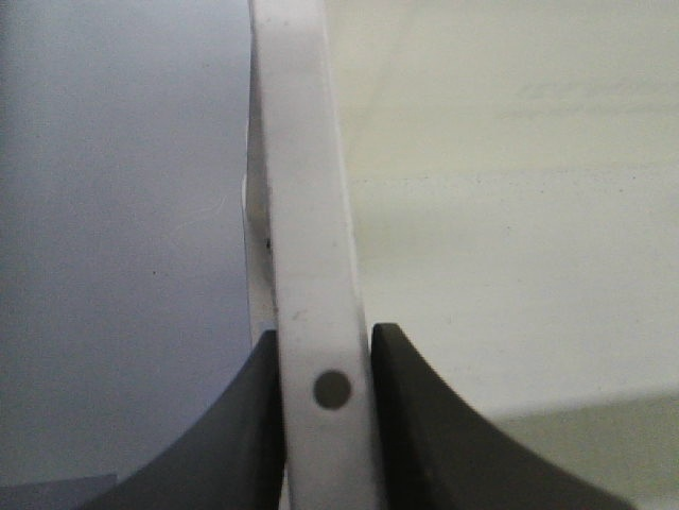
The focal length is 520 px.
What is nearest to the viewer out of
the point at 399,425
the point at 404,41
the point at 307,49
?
the point at 399,425

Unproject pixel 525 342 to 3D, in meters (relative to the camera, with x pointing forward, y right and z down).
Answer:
(0.326, 0.122, 0.068)

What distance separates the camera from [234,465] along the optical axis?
0.07m

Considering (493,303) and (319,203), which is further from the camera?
(493,303)

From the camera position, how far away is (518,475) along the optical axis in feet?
0.21

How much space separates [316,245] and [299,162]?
0.02m

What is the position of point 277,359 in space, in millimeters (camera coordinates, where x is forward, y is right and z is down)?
(101, -10, 25)

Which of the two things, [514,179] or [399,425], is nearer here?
[399,425]

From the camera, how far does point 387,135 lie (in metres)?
0.29

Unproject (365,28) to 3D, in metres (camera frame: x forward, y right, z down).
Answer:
(0.184, 0.013, -0.071)

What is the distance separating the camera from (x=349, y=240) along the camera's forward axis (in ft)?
0.33

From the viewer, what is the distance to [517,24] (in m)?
0.21

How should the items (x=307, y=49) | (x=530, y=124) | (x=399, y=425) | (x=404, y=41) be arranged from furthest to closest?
(x=530, y=124), (x=404, y=41), (x=307, y=49), (x=399, y=425)

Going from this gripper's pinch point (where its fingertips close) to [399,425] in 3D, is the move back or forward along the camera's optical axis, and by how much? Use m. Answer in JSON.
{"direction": "back", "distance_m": 0.032}

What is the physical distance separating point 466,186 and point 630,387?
16.4cm

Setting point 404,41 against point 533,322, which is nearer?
point 404,41

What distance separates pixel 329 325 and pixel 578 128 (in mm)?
282

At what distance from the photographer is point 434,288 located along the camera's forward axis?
12.91 inches

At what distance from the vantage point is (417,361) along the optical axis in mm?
98

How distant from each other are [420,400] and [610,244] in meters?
0.34

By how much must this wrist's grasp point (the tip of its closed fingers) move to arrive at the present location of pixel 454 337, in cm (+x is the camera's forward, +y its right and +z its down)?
(19.8, 7.7, 3.4)

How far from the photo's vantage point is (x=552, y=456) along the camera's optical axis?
0.31m

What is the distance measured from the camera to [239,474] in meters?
0.07

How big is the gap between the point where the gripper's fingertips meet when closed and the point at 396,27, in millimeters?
125

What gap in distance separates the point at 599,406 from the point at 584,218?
12.5cm

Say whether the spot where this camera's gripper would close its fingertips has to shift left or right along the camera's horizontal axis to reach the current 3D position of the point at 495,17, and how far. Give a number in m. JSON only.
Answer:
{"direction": "right", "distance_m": 0.063}

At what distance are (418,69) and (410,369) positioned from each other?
0.16 metres
